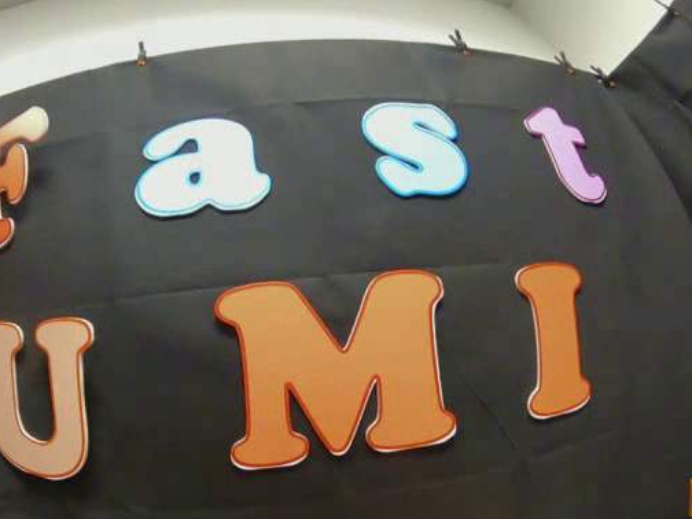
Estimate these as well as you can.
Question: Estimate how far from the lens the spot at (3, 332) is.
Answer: Approx. 23.8 inches.

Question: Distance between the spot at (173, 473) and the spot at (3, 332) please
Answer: Approx. 17.0 inches.

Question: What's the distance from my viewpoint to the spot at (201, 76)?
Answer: Approx. 36.1 inches.

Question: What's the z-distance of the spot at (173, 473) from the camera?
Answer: Approx. 22.8 inches.

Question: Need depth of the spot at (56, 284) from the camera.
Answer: Approx. 26.5 inches.

